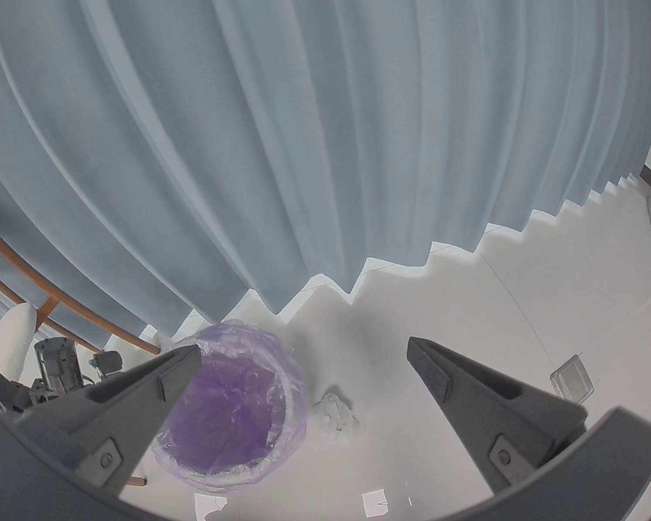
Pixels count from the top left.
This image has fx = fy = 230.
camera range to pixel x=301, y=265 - 24 in
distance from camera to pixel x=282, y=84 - 10 in
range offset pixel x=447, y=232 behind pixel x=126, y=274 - 6 in
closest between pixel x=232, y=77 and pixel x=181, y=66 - Pixel x=181, y=66
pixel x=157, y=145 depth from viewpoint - 9 in
